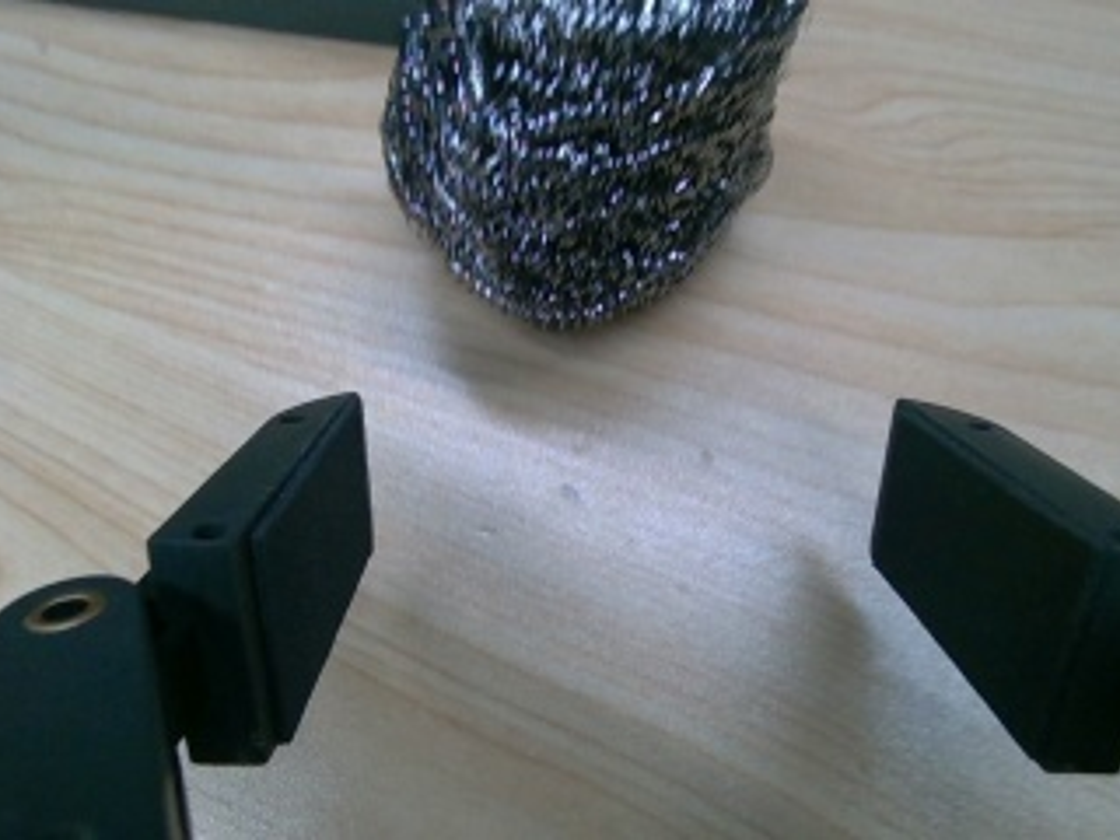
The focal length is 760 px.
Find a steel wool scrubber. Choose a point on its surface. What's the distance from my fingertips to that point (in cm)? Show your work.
Where the fingertips would meet: pixel (618, 464), depth ≈ 11.2 cm
Steel wool scrubber: pixel (579, 113), depth ≈ 9.8 cm
Ahead = object depth - fingertip depth = 9.8 - 11.2 = -1.4 cm
Right of the fingertips ≈ -0.6 cm
Down from the fingertips ≈ -4.6 cm
Total distance = √(ahead² + right² + down²) = √((-1.4)² + (-0.6)² + (-4.6)²) = 4.8 cm
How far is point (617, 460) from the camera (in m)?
0.12
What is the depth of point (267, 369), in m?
0.13
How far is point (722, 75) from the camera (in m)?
0.10
